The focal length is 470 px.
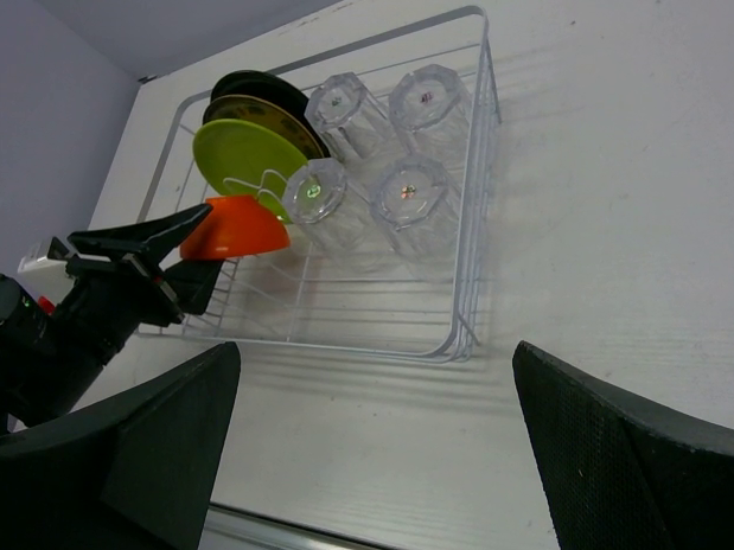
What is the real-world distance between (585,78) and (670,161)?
12.5 cm

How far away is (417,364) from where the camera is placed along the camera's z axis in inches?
16.57

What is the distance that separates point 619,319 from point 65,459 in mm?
371

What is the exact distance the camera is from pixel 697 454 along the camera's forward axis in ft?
0.201

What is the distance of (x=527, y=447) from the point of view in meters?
0.351

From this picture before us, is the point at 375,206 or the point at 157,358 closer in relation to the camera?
the point at 375,206

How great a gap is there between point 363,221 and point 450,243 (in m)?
0.082

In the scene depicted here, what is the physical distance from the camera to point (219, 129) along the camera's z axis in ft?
1.580

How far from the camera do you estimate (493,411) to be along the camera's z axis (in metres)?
0.372

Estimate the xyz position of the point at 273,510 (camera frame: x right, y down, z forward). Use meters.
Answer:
(-0.089, 0.222, 0.437)

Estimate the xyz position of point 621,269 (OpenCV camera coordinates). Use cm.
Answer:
(20.3, -0.4, 36.4)

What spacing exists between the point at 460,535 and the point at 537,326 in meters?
0.174

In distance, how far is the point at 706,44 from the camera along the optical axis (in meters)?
0.397

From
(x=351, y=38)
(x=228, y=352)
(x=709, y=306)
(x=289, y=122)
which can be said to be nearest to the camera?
(x=228, y=352)

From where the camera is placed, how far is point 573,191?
0.409 meters

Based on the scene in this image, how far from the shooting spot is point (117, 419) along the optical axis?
8.5 centimetres

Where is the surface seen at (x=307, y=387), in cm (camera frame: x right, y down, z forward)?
(-6.0, 11.3, 47.1)

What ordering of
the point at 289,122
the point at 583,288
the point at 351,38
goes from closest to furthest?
the point at 583,288, the point at 289,122, the point at 351,38

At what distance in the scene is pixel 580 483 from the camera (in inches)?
3.81

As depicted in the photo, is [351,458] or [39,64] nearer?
[351,458]

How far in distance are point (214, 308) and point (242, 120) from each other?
0.238 m

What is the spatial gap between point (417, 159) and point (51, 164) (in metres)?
0.763

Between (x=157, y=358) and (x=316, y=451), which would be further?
(x=157, y=358)
